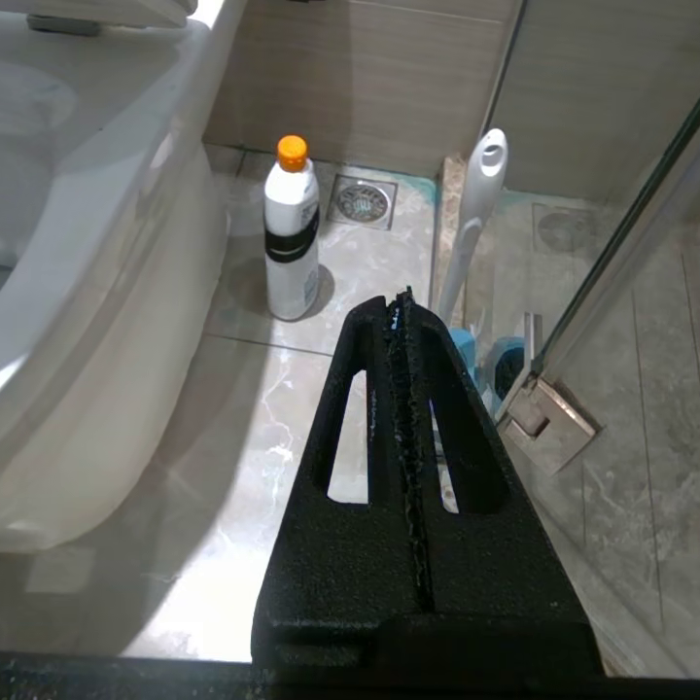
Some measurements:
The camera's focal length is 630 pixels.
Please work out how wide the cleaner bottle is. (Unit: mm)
Approximately 61 mm.
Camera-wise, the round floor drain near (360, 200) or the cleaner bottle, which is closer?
Closer: the cleaner bottle
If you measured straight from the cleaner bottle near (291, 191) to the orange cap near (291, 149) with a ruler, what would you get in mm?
Roughly 43 mm.
